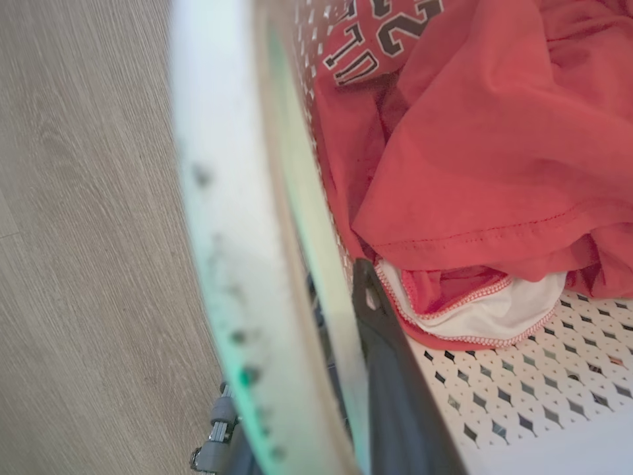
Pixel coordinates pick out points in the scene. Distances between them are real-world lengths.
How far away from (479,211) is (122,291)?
403 millimetres

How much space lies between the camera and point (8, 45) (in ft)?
1.105

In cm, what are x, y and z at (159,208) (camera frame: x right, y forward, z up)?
(-17.4, 37.7, 3.3)

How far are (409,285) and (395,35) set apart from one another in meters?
0.109

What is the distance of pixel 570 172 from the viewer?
115 millimetres

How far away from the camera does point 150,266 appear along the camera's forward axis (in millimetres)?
391

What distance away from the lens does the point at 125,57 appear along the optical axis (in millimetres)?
345

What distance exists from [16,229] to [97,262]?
89mm

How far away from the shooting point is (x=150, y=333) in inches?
16.12

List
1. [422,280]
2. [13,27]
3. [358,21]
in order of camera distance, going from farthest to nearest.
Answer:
[13,27] > [422,280] > [358,21]

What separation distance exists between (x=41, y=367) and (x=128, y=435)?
13.5 centimetres

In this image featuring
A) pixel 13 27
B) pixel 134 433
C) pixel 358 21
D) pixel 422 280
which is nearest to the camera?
pixel 358 21

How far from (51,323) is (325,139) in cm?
43.1

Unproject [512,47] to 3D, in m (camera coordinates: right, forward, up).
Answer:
(0.060, 0.090, 0.059)

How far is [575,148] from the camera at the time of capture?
103mm

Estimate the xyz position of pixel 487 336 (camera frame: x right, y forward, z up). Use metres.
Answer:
(0.085, 0.154, -0.050)

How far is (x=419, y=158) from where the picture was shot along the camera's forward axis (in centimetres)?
12.1

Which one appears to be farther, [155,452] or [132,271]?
[155,452]

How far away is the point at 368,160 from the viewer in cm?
14.7

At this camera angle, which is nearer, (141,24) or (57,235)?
(141,24)

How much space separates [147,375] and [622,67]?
1.688ft

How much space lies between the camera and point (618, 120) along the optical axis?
3.94 inches
